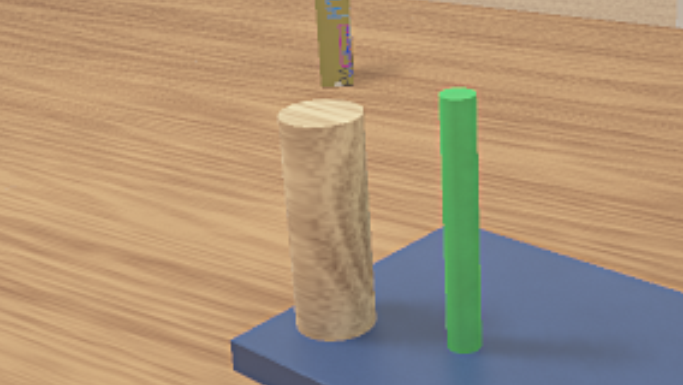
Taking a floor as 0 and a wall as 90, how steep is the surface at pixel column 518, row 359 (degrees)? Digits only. 0
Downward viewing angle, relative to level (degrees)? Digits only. 23
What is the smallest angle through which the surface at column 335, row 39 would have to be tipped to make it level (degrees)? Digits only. 89
